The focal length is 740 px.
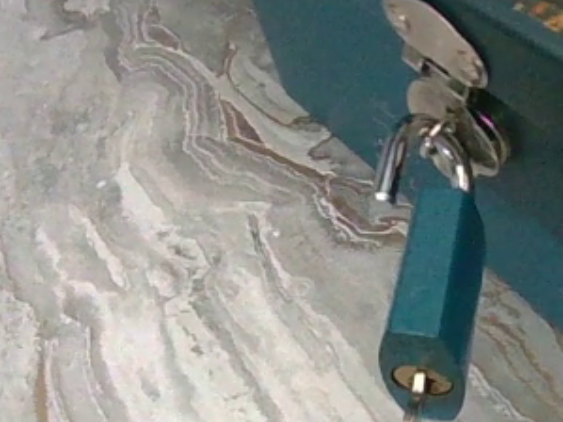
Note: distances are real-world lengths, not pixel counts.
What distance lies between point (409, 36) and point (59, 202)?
0.388 feet

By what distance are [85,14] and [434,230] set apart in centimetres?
18.7

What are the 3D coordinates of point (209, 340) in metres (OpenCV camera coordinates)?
(-0.015, 0.028, 0.163)

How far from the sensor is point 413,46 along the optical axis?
4.56 inches

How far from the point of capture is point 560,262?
4.81 inches

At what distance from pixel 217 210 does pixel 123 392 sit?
48 millimetres

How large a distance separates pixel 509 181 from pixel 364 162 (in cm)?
6.4

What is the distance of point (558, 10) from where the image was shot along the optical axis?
0.299 feet

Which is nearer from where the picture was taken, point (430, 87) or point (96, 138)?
point (430, 87)

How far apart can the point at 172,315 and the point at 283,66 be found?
6.7cm

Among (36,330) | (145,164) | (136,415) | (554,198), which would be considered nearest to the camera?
(554,198)

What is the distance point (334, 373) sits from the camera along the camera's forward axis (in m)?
0.15

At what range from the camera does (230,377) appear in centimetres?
15.7

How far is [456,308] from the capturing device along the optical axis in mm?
93

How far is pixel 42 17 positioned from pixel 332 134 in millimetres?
121

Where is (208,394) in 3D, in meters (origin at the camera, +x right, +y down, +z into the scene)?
(-0.015, 0.038, 0.156)

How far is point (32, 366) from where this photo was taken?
17.2 cm

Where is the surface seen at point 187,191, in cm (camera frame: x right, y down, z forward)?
(-2.3, -0.5, 19.2)

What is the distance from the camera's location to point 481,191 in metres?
0.13

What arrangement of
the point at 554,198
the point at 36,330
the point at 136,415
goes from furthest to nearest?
1. the point at 36,330
2. the point at 136,415
3. the point at 554,198

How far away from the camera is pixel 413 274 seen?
0.10 meters

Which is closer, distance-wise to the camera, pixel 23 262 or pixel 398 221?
pixel 398 221

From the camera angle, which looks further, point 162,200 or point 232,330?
point 162,200
